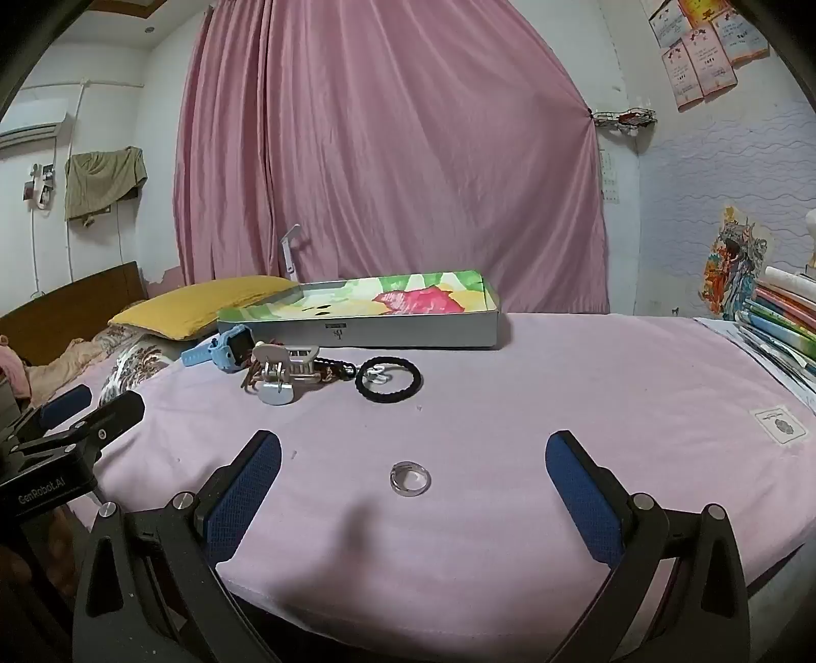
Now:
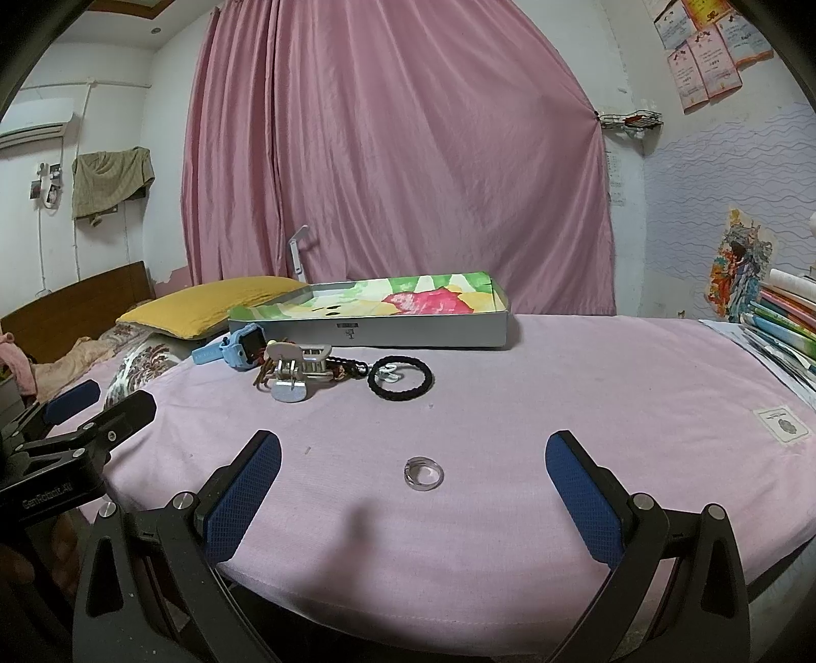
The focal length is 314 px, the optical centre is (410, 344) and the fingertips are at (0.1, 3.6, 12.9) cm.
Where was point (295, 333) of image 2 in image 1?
[283, 334]
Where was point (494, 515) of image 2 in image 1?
[484, 522]
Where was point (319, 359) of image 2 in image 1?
[307, 360]
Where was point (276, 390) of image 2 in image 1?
[263, 393]
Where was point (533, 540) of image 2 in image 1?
[524, 547]
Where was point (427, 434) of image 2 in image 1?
[415, 437]
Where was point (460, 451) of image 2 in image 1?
[449, 455]
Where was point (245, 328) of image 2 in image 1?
[233, 329]
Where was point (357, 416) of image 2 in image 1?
[345, 419]
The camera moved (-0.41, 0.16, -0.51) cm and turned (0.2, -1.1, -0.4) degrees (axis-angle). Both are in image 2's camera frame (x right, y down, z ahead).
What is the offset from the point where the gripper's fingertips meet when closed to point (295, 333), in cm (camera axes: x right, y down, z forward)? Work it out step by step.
Match in image 1: (283, 334)
Lens distortion: small
With the camera's turn undone = (283, 334) rotated by (-0.2, 1.1, 0.4) degrees = (290, 334)
Shift in x = 290 - 295 = -5 px, too small to triangulate
Depth ≈ 33.8 cm
Right of the camera ≈ -13.0 cm
Down from the camera ≈ -1.2 cm
Offset = (right, down, depth) - fingertips = (-13.0, -1.2, 33.8) - (0.1, 3.6, 12.9) = (-13.1, -4.8, 20.9) cm
Is that point where the fingertips would close? no
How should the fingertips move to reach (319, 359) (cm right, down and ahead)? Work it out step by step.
Match in image 1: (307, 360)
Lens distortion: small
With the camera's turn undone = (307, 360) rotated by (-0.2, 1.1, 0.4) degrees = (314, 360)
Shift in x = 314 - 319 = -5 px, too small to triangulate
Depth ≈ 25.3 cm
Right of the camera ≈ -7.6 cm
Down from the camera ≈ 1.3 cm
Offset = (right, down, depth) - fingertips = (-7.6, 1.3, 25.3) - (0.1, 3.6, 12.9) = (-7.7, -2.3, 12.4) cm
Is that point where the fingertips would close? no
